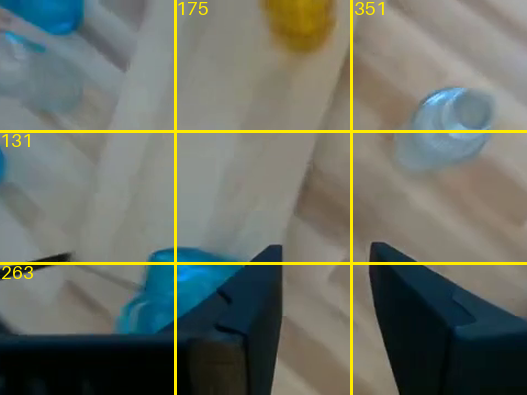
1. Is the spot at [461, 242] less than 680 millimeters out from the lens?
yes
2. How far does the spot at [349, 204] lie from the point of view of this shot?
roughly 359 millimeters
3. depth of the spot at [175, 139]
roughly 348 millimeters
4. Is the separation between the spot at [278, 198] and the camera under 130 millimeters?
no
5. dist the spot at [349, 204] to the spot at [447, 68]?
roughly 167 millimeters
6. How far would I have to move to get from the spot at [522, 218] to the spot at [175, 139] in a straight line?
roughly 346 millimeters
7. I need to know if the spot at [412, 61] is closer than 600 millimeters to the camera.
yes
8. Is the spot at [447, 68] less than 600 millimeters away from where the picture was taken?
yes
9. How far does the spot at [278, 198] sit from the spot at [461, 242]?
roughly 189 millimeters
